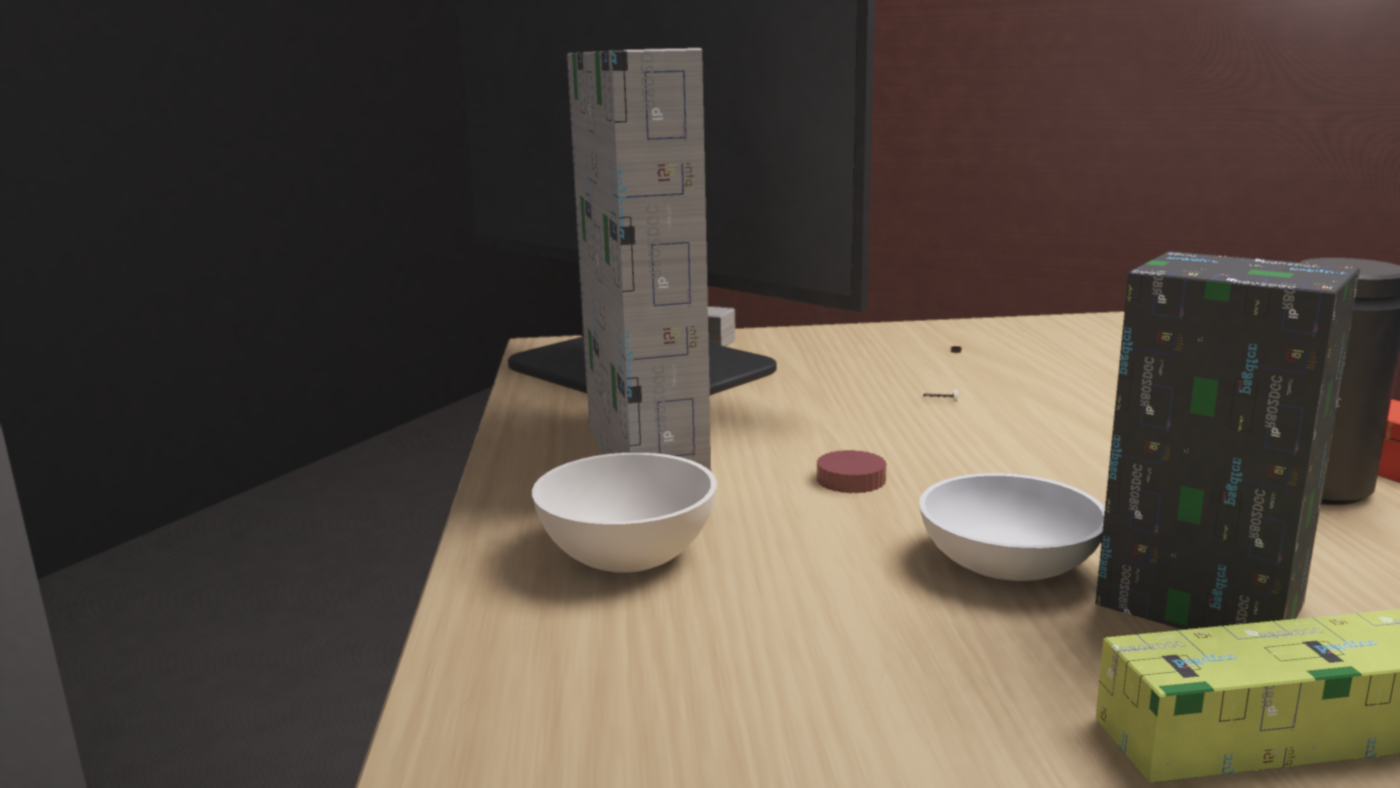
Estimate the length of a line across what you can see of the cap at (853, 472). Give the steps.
Real size ≈ 4.6 cm
Opposite edges: (816, 472), (886, 472)
Size in the image = 886 - 816 = 70 px
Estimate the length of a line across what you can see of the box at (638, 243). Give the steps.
Real size ≈ 23.9 cm
Opposite edges: (634, 50), (644, 452)
Size in the image = √((644 - 634)² + (452 - 50)²) = 402 px
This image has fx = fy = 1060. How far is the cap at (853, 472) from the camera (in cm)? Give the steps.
Depth = focal length × real size / size in the image = 1060 × 4.6 / 70 = 69.7 cm
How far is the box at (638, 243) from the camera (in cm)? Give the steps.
Depth = focal length × real size / size in the image = 1060 × 23.9 / 402 = 63.0 cm
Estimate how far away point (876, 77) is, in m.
4.095
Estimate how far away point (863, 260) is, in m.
0.786
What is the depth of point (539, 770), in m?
0.438
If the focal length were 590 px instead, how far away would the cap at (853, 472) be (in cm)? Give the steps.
Depth = focal length × real size / size in the image = 590 × 4.6 / 70 = 38.8 cm
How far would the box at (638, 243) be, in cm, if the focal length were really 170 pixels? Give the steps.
Depth = focal length × real size / size in the image = 170 × 23.9 / 402 = 10.1 cm
